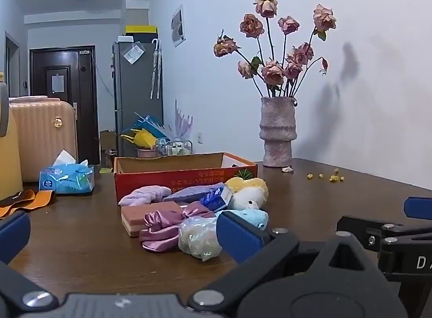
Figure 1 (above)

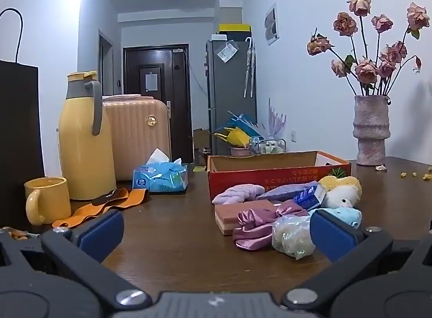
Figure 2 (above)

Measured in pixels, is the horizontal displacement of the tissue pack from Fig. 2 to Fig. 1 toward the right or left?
Left.

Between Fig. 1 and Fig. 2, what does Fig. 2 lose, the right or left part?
Right.

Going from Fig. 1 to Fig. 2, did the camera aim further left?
Yes.

